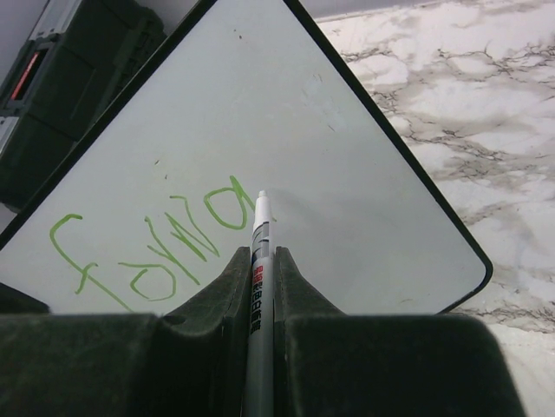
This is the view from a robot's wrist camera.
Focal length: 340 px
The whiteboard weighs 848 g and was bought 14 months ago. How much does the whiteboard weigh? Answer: 848 g
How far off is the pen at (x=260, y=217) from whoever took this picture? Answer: 6.4 in
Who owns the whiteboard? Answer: Can't tell from the photo
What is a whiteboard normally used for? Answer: It is used for writing or drawing things that can be wiped off later.
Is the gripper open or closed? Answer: Closed around an object
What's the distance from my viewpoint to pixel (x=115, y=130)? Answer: 7.5 in
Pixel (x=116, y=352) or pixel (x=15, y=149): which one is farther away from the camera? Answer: pixel (x=15, y=149)
